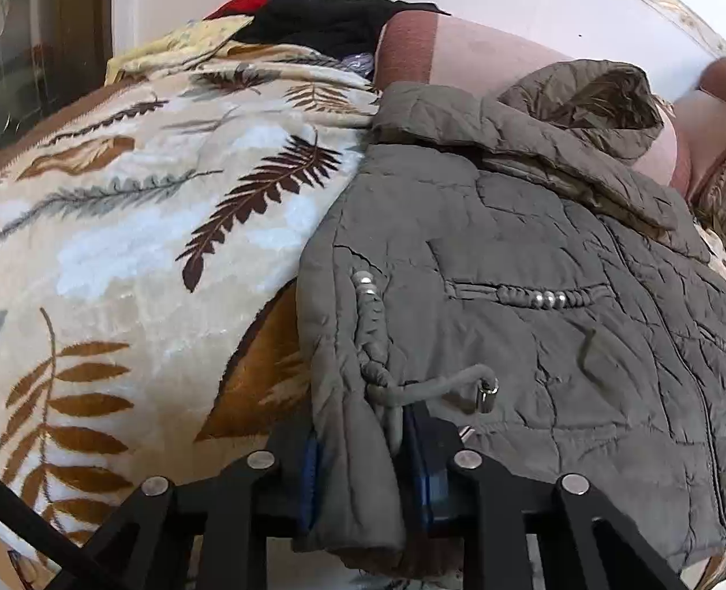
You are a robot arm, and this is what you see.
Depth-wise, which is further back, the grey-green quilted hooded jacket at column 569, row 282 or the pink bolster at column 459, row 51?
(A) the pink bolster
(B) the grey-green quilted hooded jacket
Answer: A
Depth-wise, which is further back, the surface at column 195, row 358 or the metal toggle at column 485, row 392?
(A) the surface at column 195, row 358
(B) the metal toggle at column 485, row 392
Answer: A
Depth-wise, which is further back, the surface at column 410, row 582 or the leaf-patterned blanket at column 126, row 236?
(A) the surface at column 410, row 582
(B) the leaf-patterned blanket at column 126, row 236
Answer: B
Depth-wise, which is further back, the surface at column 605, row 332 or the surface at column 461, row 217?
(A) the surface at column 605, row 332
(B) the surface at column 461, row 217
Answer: B
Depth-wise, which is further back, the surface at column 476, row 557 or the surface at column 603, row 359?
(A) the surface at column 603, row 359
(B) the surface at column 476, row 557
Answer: A
